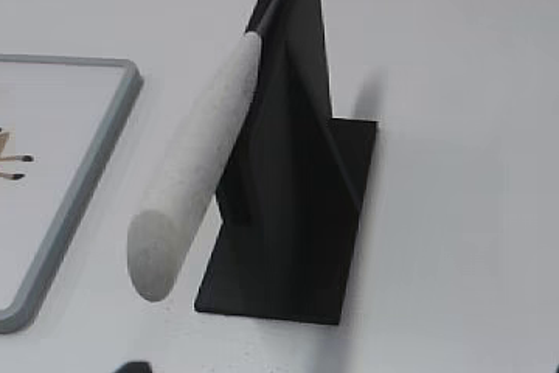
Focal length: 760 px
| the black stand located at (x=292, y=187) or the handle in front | The handle. |
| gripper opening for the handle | 21 mm. |
